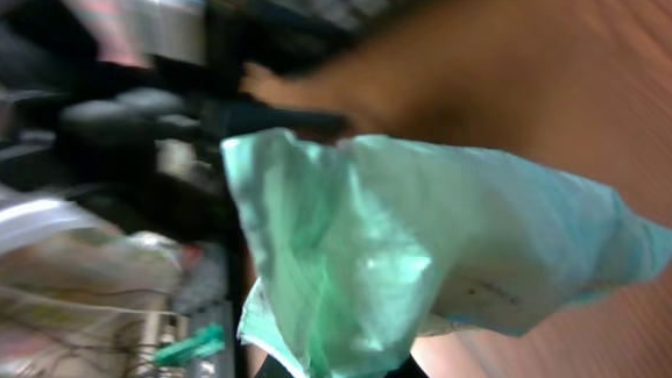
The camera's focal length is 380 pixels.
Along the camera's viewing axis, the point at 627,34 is 29.3 cm out.
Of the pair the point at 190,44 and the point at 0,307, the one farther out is the point at 0,307.
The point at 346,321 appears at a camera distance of 7.1 cm.
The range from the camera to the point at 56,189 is 28.5 cm.
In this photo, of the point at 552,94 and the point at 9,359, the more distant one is the point at 9,359.
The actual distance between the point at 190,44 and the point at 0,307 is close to 150.0 cm.
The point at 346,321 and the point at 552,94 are 30.4 cm apart.
